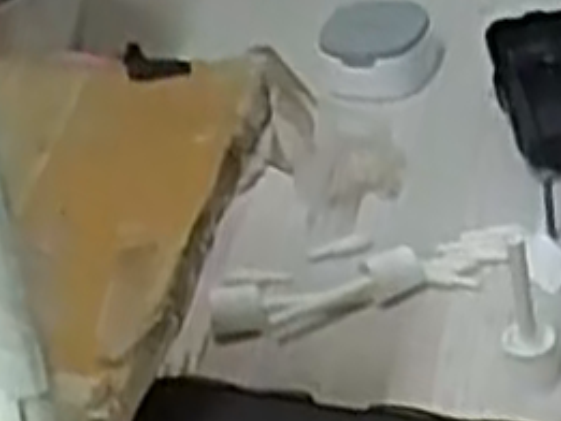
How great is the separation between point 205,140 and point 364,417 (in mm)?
148

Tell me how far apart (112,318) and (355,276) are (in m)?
0.242

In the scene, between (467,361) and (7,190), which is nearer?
(7,190)

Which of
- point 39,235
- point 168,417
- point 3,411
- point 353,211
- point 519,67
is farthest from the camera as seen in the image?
point 519,67

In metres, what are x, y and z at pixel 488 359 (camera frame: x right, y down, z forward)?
(0.078, 0.056, 0.585)

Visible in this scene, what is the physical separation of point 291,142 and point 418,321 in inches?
6.29

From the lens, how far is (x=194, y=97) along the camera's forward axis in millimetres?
484

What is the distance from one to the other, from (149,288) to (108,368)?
31mm

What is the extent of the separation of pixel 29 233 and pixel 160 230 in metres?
0.037

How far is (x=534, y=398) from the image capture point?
556 mm

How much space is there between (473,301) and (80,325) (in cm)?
26.1

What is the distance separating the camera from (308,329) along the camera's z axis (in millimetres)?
633

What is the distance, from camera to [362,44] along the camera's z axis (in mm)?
779

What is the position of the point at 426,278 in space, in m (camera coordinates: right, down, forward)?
(0.060, 0.028, 0.637)

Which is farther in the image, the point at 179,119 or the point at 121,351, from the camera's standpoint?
the point at 179,119

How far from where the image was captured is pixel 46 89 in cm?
50.2

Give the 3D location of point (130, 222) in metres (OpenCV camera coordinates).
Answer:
(-0.042, 0.003, 0.439)

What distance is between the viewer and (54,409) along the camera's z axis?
0.373 meters

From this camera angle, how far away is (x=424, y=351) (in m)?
0.608

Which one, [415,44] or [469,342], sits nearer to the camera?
[469,342]

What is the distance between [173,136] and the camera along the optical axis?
46.7 cm

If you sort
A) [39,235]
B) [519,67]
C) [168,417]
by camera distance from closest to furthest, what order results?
[39,235], [168,417], [519,67]

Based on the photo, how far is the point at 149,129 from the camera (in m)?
0.474
